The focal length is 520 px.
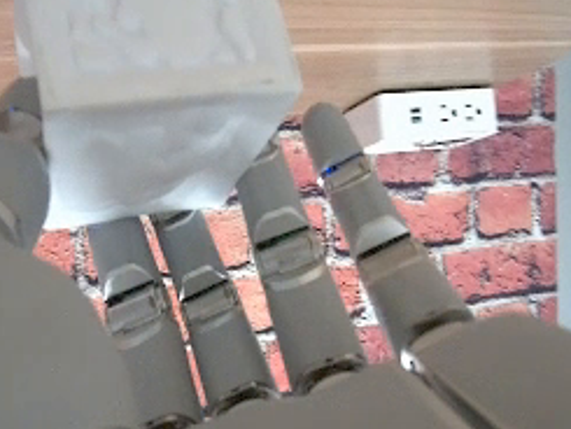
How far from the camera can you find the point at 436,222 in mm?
674

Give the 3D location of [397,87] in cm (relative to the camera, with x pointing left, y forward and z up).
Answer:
(-10.3, 56.0, 11.1)

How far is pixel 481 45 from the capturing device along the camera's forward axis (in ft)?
1.570

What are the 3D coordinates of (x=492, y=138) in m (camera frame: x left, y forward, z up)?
(-0.244, 0.713, 0.080)

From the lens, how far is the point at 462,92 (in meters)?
0.583

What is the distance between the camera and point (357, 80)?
20.17 inches

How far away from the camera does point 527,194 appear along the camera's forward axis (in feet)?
2.408

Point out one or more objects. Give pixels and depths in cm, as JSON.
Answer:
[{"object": "power strip", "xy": [432, 101], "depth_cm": 56.9}]

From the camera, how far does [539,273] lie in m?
0.736

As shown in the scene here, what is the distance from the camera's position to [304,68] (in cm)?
45.0

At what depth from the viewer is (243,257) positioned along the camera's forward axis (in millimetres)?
564
